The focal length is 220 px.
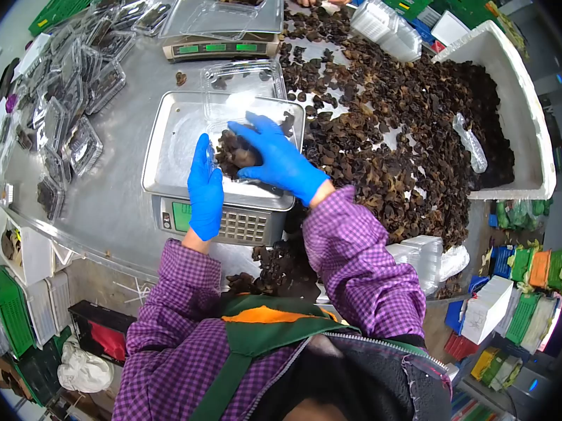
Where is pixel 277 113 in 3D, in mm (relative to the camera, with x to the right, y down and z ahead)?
(-7, -203, 420)

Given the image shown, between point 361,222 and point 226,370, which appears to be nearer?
point 226,370

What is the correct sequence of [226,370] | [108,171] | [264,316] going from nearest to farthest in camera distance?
[226,370] < [264,316] < [108,171]

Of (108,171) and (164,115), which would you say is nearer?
(164,115)

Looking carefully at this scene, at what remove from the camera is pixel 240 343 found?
0.209 m

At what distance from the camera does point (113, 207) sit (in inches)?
19.08

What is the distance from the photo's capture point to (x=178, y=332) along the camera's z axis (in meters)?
0.285

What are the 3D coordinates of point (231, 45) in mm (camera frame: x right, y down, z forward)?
(-129, -448, 446)

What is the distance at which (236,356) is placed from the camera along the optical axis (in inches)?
7.50

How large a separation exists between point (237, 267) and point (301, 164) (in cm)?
33.4

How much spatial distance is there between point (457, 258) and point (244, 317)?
0.765m

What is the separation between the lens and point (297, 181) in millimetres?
318

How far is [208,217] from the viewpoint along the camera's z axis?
0.332m

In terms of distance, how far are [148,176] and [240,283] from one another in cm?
33.2

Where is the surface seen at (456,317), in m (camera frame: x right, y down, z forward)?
(1.748, 1.062, 1.395)

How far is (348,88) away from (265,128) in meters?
0.385

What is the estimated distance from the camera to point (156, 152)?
400mm

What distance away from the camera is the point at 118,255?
1.604ft

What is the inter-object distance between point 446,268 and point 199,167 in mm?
812

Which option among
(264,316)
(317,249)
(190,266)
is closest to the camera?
(264,316)

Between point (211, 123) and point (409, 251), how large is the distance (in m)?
0.550

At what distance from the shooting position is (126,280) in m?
1.194
